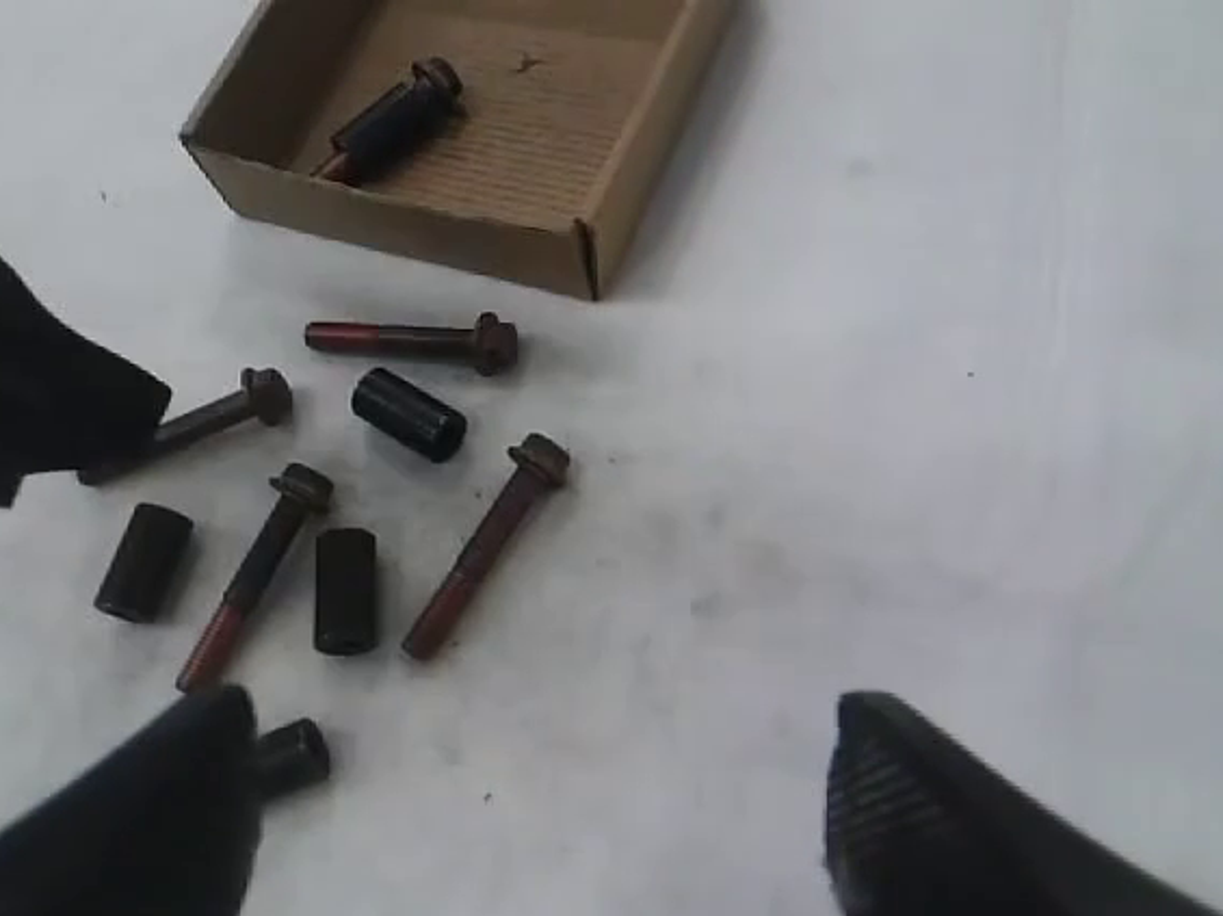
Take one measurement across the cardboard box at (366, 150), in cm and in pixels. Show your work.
Actual size ≈ 16.2 cm
Edges: (187, 150), (672, 150)
Apparent size = 672 - 187 = 485 px
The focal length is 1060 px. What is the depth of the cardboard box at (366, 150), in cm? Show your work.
Depth = focal length * actual size / apparent size = 1060 * 16.2 / 485 = 35.4 cm
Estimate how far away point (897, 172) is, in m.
0.35
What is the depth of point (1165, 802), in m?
0.25
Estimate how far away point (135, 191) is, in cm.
40.5
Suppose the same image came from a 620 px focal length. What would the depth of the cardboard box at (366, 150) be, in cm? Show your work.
Depth = focal length * actual size / apparent size = 620 * 16.2 / 485 = 20.7 cm
